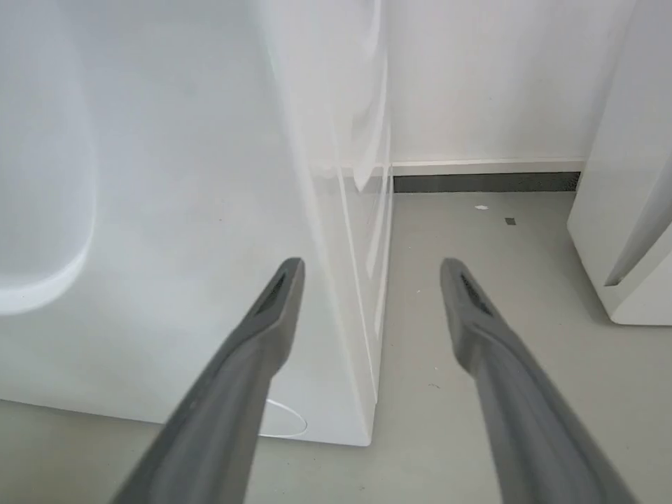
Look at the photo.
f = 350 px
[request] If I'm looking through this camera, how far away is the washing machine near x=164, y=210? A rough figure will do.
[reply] The washing machine near x=164, y=210 sits about 6 inches away.
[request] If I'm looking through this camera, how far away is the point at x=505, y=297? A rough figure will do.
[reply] The point at x=505, y=297 sits about 20 inches away.
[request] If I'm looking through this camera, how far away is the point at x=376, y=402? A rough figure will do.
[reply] The point at x=376, y=402 sits about 16 inches away.
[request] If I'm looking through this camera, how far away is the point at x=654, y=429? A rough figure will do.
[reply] The point at x=654, y=429 sits about 13 inches away.
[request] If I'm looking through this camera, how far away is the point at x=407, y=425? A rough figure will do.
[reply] The point at x=407, y=425 sits about 15 inches away.
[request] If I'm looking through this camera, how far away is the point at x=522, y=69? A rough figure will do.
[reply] The point at x=522, y=69 sits about 21 inches away.
